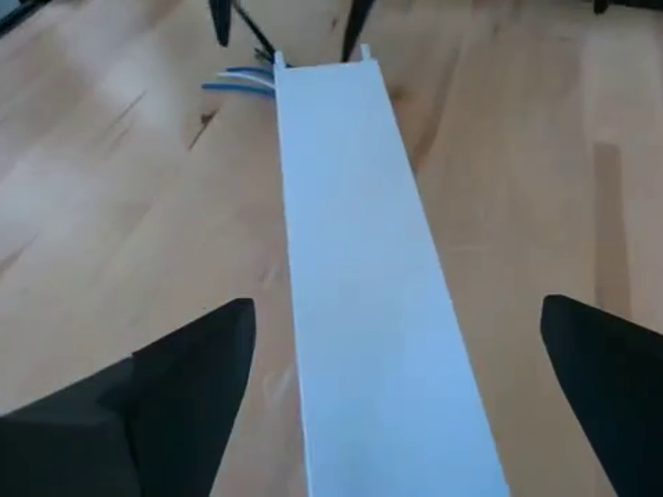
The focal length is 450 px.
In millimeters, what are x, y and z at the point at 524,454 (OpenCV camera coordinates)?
(71, 76, 160)

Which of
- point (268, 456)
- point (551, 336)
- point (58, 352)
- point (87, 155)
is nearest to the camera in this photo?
point (551, 336)

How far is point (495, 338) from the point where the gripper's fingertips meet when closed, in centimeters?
9.6

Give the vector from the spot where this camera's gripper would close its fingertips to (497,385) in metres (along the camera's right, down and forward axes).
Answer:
(0.049, 0.036, 0.067)

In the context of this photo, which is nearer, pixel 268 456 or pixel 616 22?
pixel 268 456

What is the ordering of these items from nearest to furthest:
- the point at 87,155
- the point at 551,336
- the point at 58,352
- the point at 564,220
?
the point at 551,336 → the point at 58,352 → the point at 564,220 → the point at 87,155

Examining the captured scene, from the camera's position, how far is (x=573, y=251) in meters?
0.208

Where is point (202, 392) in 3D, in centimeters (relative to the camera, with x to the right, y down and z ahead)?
(-2.3, 2.6, 8.2)

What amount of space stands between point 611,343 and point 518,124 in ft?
0.700

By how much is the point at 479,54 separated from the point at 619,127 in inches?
4.11

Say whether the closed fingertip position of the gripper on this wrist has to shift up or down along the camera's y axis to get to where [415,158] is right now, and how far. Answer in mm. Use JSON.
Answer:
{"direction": "up", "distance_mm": 69}

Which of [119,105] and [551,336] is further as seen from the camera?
[119,105]

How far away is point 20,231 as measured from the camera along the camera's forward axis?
0.232 meters

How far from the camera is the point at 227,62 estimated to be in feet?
1.015

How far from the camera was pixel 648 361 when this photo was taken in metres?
0.069

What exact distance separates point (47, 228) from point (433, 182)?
197mm

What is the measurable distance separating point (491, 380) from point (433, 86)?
19.2 centimetres

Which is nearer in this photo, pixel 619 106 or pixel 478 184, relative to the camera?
pixel 478 184

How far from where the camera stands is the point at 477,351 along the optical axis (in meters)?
0.183

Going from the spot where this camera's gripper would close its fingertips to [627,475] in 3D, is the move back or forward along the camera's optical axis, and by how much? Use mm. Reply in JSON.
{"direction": "back", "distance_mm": 33}

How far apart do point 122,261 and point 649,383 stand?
213mm

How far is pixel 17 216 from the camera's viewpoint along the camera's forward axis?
23.9 centimetres

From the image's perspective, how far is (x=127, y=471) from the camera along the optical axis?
62mm

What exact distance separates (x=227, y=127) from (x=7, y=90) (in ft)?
0.503

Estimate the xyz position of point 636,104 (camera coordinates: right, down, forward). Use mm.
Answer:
(191, -91, 268)

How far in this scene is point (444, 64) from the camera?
299 millimetres

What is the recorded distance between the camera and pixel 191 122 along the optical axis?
275mm
